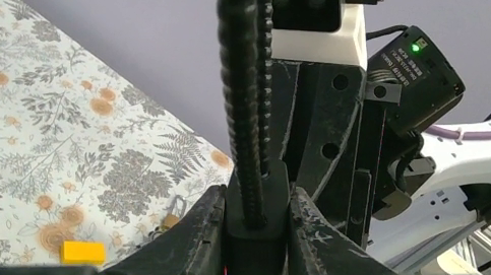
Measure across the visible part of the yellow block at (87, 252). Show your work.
True span ≈ 5.1 cm
Edge pixels: (61, 252), (105, 252)
Span in pixels = 105 − 61 = 44 px
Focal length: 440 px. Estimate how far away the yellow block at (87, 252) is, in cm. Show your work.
Distance = focal length × true span ÷ span in pixels = 440 × 5.1 ÷ 44 = 51.0 cm
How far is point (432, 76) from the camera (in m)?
0.274
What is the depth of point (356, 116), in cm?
20.7
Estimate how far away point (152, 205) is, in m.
0.672
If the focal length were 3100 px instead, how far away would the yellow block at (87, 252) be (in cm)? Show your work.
Distance = focal length × true span ÷ span in pixels = 3100 × 5.1 ÷ 44 = 359.3 cm
